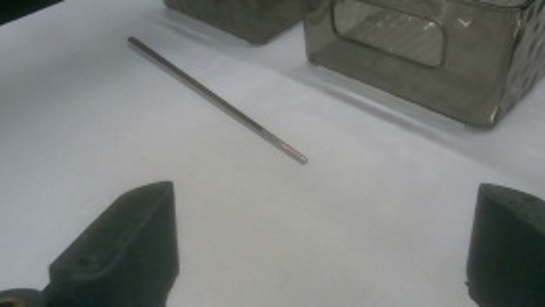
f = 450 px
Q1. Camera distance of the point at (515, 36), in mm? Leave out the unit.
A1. 225

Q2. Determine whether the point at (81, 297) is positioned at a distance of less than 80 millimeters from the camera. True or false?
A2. True

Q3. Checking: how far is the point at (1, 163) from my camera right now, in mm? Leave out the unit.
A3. 308

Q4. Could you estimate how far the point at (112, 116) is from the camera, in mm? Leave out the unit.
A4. 334

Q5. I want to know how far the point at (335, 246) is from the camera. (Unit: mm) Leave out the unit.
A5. 220

